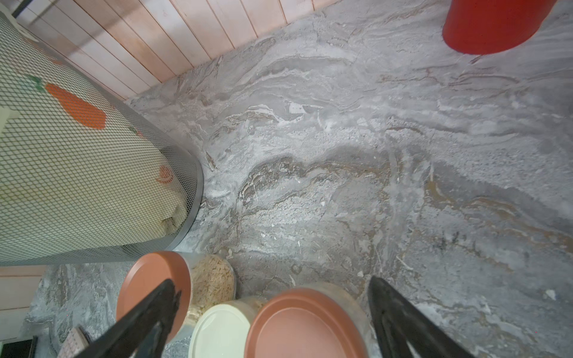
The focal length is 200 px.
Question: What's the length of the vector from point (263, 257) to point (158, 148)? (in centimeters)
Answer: 23.8cm

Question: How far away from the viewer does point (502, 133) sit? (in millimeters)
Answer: 214mm

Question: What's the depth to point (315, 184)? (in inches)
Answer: 11.2in

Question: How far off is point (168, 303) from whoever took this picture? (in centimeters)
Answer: 8.7cm

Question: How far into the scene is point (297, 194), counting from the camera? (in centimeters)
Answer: 29.0cm

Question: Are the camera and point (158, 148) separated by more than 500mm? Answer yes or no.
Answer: no

